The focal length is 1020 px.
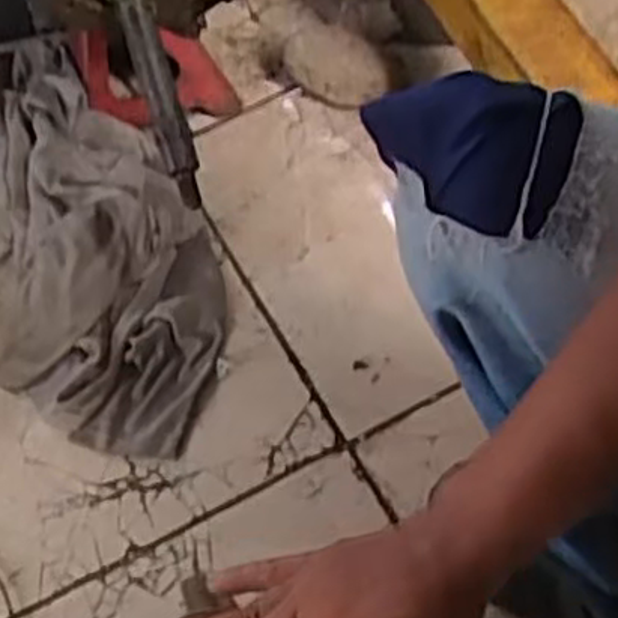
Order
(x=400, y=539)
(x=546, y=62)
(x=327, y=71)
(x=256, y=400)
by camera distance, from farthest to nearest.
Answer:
(x=327, y=71)
(x=256, y=400)
(x=546, y=62)
(x=400, y=539)

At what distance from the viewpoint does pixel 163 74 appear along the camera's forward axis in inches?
31.25

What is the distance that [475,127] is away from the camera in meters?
0.49

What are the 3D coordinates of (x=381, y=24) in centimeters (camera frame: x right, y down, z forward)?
(7.5, -29.4, 110.5)

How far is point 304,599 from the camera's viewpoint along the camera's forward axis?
0.46m

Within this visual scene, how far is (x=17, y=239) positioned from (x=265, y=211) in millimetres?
251

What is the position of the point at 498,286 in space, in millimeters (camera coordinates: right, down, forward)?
(91, -10, 495)

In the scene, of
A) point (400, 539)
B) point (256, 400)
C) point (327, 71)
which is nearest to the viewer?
point (400, 539)

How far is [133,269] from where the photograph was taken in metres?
0.97

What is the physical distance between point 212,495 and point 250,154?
0.37m

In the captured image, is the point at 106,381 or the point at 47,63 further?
the point at 47,63

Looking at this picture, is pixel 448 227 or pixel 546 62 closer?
pixel 448 227

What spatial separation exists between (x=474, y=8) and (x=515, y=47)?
67 millimetres

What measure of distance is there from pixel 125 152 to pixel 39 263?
0.16 m

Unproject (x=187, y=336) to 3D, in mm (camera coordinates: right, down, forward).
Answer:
(-113, 26, 947)

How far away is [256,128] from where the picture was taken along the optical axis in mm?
1080

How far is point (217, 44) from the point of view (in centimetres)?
115.7

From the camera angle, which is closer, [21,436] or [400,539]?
[400,539]

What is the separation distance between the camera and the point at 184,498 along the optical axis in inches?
34.51

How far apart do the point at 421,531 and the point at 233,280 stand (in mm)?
537

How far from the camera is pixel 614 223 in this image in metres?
0.48

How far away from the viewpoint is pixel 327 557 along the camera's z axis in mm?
496

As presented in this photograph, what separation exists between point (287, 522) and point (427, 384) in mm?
172
